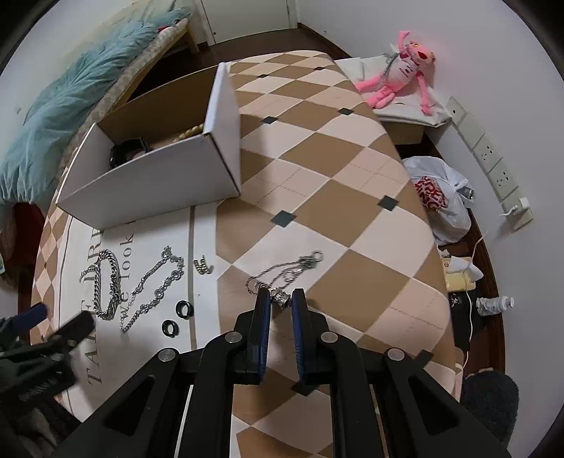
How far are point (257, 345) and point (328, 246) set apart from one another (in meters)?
0.095

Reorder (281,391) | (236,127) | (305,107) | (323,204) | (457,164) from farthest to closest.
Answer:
(457,164) > (305,107) > (236,127) > (323,204) > (281,391)

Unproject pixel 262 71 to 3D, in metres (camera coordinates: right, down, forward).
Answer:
(-0.027, -0.258, 0.258)

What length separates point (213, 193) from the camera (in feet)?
0.544

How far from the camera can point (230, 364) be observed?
0.065 m

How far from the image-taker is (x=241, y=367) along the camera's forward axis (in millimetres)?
64

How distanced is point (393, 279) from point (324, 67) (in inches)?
12.09

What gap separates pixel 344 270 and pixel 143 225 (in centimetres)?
18.1

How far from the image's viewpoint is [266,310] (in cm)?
10.0

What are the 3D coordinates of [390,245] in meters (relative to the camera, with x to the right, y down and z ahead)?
(0.080, 0.004, 0.145)

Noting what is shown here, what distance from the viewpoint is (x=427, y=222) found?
14.8 cm

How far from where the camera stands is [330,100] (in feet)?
0.691

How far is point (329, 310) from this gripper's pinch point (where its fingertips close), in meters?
0.033

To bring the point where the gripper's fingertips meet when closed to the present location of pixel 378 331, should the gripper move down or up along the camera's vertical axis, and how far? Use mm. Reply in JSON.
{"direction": "down", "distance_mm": 25}

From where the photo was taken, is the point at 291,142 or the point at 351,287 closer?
the point at 351,287

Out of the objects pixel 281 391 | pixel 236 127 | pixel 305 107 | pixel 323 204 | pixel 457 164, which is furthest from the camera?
pixel 457 164

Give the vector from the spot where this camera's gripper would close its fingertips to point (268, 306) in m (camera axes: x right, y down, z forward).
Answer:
(-0.007, -0.003, -0.025)

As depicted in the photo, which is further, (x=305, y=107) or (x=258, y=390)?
(x=305, y=107)

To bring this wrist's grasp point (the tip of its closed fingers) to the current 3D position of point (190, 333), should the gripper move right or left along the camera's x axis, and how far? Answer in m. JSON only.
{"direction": "left", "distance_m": 0.068}

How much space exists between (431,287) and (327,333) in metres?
0.106

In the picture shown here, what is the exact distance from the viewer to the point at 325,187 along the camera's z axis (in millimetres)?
168

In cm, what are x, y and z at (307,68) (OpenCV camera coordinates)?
(4.0, -25.9, 25.0)

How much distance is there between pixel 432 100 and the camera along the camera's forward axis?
1.579ft

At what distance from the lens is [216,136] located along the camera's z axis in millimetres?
117

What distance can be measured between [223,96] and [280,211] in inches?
4.15

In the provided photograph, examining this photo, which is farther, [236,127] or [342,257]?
[236,127]

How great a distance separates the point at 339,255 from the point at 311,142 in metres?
0.111
